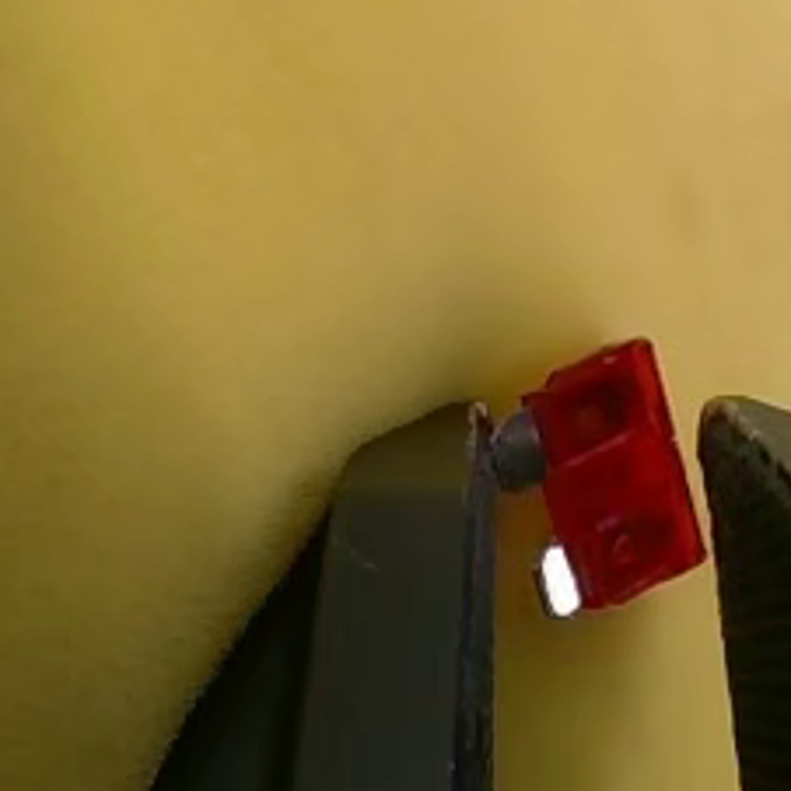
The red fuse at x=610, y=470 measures 10mm across.
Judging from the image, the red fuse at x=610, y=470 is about 17mm long.
